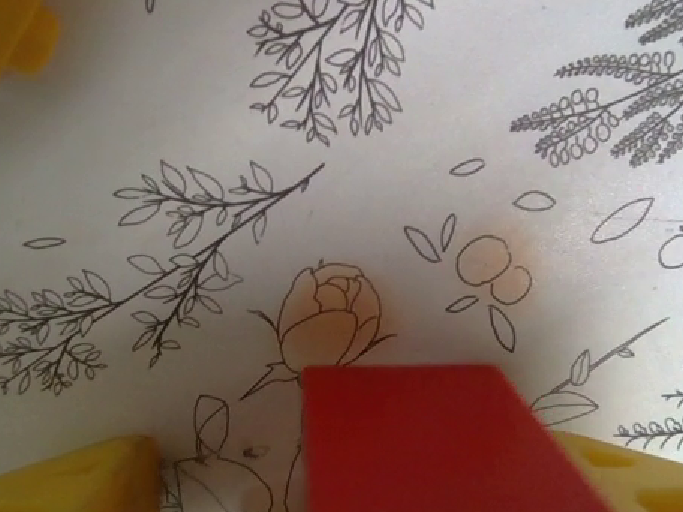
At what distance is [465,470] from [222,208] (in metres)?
0.049

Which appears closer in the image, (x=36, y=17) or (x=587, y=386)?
(x=36, y=17)

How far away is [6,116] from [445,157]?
0.063m

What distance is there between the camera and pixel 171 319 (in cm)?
8.9

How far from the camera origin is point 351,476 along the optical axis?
0.225ft

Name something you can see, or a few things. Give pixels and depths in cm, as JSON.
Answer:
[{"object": "red lego", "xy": [445, 478], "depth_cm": 6.8}]

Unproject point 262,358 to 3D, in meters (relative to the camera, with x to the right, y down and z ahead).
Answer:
(-0.012, 0.016, 0.092)

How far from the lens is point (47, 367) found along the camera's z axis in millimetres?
89

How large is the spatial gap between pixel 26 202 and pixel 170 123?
2.4cm

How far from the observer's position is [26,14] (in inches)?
2.59

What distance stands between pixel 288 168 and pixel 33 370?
0.165 feet

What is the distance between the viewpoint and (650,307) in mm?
97

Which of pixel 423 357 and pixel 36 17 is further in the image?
pixel 423 357

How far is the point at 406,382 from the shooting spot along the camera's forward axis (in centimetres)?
9.0

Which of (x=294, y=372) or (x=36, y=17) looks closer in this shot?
(x=36, y=17)

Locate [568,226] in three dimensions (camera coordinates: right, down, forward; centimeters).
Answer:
(3.6, -0.5, 9.2)

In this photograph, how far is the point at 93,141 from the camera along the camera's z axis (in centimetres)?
8.2

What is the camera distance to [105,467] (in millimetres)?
78
